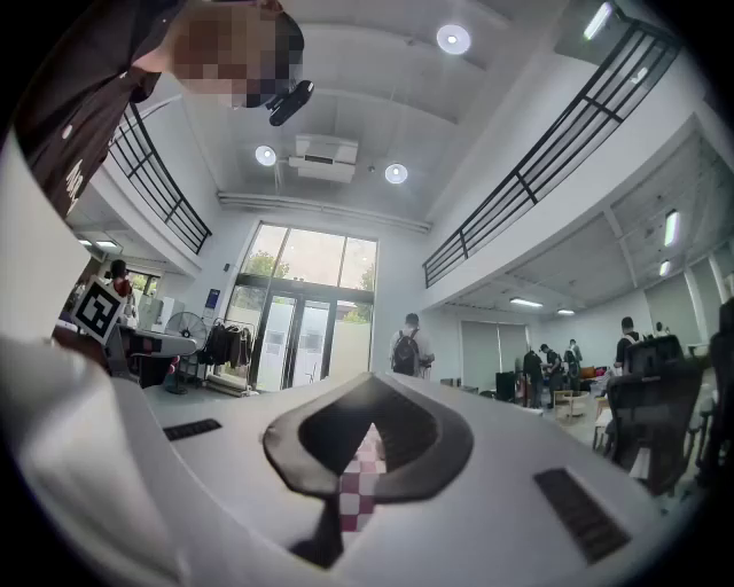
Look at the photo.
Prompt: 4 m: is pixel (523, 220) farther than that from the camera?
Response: No.

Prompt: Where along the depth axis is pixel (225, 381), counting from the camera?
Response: From where the picture was taken, pixel (225, 381) is about 2.7 m away.

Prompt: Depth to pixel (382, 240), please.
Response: Pixel (382, 240) is at a depth of 4.7 m.

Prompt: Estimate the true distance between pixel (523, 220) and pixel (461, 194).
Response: The distance from pixel (523, 220) to pixel (461, 194) is 2.1 m.

